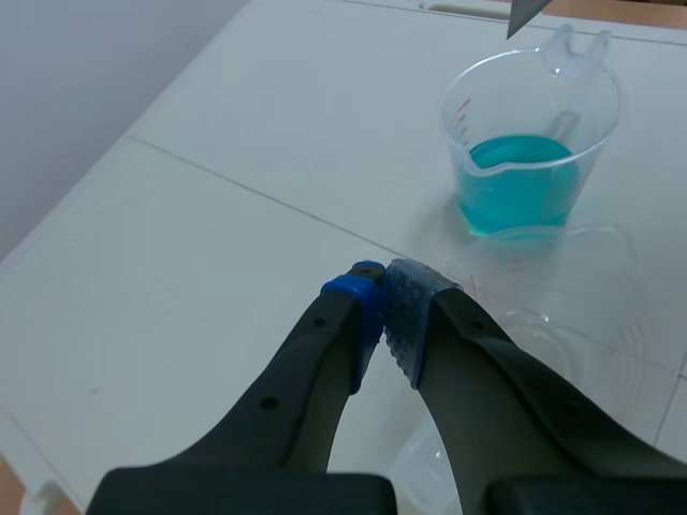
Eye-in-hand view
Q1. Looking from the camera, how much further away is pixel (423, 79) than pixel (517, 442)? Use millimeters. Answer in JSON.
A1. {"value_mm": 316}

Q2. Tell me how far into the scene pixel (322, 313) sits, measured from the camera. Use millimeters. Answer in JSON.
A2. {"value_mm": 99}

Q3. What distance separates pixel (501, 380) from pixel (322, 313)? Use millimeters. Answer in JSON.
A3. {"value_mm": 42}

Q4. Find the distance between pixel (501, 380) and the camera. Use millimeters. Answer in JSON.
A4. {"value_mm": 75}

